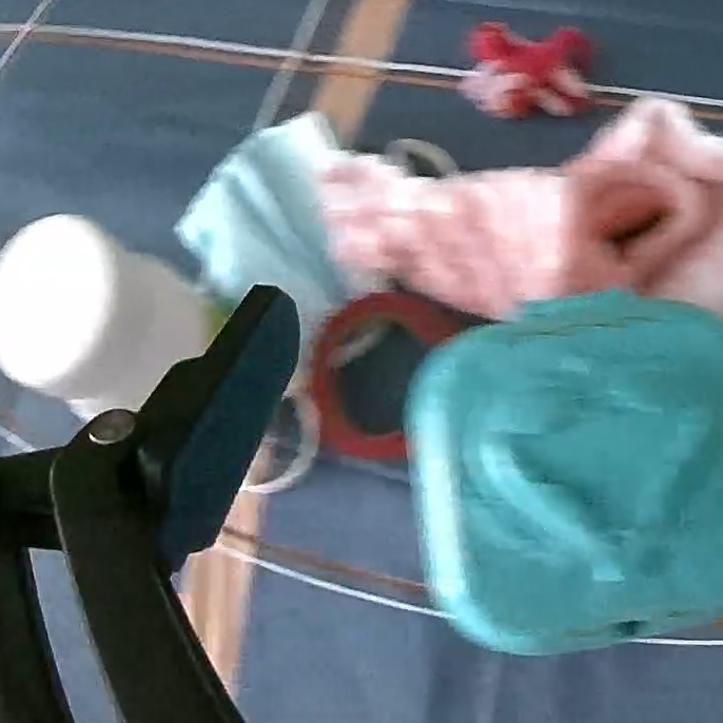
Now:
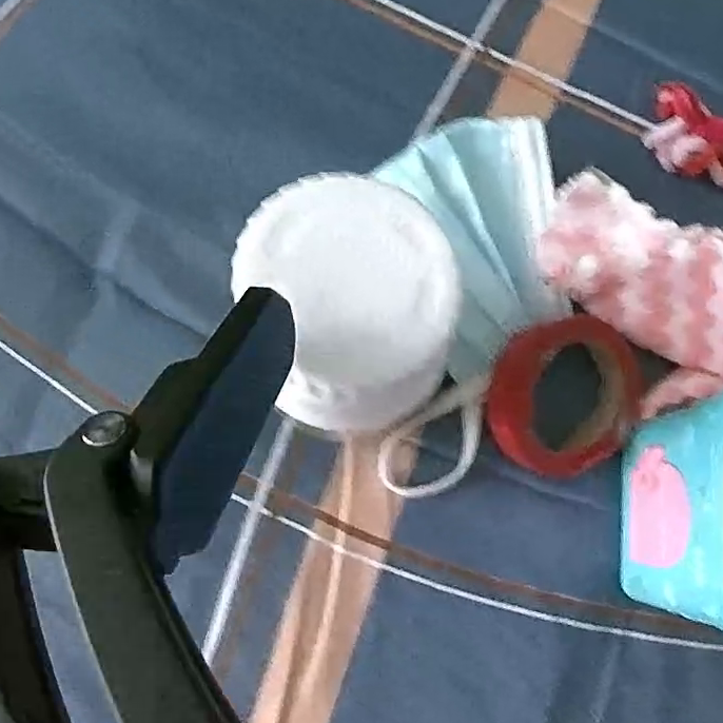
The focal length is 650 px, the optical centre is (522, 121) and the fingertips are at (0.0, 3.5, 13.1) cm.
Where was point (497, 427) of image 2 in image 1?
[328, 415]
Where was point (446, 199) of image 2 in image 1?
[247, 210]
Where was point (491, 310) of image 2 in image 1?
[302, 303]
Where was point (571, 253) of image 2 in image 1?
[359, 232]
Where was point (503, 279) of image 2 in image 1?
[312, 271]
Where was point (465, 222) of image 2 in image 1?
[264, 227]
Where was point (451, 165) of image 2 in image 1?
[247, 179]
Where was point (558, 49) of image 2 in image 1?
[379, 31]
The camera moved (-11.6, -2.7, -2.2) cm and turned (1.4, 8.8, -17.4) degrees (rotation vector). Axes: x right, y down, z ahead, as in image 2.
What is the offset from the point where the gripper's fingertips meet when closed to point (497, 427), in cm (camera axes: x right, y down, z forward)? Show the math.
In image 1: (328, 415)
Lens distortion: too large to triangulate
Depth by eye ~ 19.9 cm
Right of the camera ~ -0.8 cm
Down from the camera ~ 10.1 cm
From the fingertips = (right, down, depth) - fingertips = (-0.8, 10.1, 19.9) - (0.0, 3.5, 13.1) = (-0.8, 6.6, 6.8) cm
Between the fingers? no
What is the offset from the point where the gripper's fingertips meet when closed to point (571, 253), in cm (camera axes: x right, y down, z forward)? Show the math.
In image 1: (359, 232)
Lens distortion: small
With the camera's turn undone = (359, 232) rotated by (-1.4, -8.8, 17.4) degrees = (218, 182)
Parallax in x = 218 - 571 = -353 px
Pixels from centre = 218 - 522 = -304 px
Depth = (focal length * move right - pixels from centre * move ahead) / parallax = (650 * (-11.6) - (-304) * (-2.2)) / (-353) = (-7540 - 668.8) / (-353) = -8208.8 / (-353) = 23.3 cm
Right of the camera = (x - centre x) * depth / focal length = (571 - 522) * 23.3 / 650 = 1.8 cm
Down from the camera = (y - centre y) * depth / focal length = (253 - 121) * 23.3 / 650 = 4.7 cm
From the fingertips = (right, down, depth) - fingertips = (1.8, 4.7, 23.3) - (0.0, 3.5, 13.1) = (1.8, 1.2, 10.2) cm
Between the fingers? no
